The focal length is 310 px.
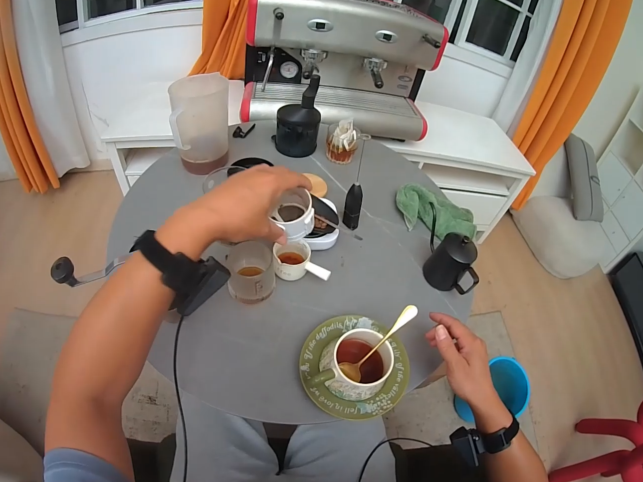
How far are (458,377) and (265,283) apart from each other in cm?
31.3

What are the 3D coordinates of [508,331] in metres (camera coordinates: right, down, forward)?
(0.893, 0.433, 1.223)

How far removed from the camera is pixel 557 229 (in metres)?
1.440

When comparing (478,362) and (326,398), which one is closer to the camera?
(478,362)

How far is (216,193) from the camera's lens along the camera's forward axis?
30.3cm

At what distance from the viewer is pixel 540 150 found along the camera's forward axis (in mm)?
1366

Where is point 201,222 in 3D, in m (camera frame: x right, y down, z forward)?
(-0.115, -0.017, 0.278)

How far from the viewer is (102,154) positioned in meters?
1.363

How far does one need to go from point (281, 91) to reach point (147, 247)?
77.2 centimetres

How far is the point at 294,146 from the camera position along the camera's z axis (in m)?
0.727

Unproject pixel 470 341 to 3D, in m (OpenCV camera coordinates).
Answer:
(0.199, 0.135, 0.361)

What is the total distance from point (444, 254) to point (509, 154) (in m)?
1.013

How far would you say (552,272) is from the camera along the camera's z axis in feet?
4.881

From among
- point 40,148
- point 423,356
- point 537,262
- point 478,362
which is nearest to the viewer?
point 478,362

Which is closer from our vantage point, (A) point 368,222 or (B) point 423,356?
(B) point 423,356

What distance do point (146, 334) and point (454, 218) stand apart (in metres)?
0.637

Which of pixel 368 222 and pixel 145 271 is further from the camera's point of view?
pixel 368 222

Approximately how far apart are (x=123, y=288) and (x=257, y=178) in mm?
179

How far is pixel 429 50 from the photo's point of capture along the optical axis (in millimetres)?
778

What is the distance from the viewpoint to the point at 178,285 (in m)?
0.256

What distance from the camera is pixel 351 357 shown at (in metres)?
0.415

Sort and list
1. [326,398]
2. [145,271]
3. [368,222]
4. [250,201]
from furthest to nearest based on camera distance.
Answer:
[368,222] > [326,398] > [250,201] > [145,271]

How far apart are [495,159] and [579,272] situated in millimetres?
1136
